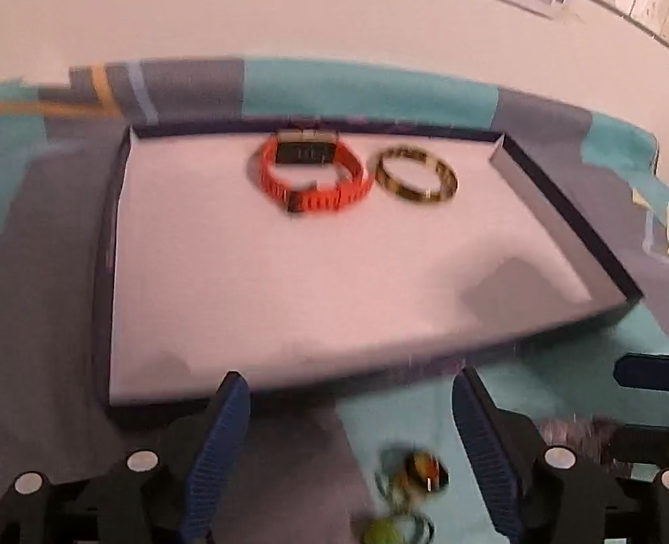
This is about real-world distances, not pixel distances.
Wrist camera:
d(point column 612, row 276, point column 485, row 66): 25.4 cm
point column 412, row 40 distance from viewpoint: 33.4 cm
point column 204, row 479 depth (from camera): 7.7 cm
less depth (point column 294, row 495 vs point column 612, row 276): point column 294, row 495
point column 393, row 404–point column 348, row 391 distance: 2.7 cm
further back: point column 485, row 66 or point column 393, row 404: point column 485, row 66
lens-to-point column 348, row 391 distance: 16.2 cm
